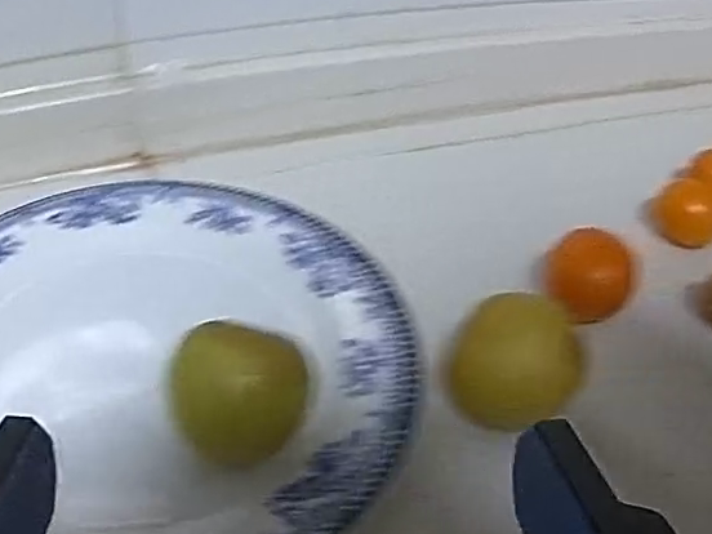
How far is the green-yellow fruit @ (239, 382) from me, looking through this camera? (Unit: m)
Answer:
0.242 m
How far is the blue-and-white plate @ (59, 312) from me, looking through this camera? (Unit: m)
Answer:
0.316 m
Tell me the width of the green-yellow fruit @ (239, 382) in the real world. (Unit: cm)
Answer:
4.5 cm
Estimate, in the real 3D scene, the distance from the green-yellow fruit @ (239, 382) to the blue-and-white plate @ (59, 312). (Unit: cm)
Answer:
10.8 cm
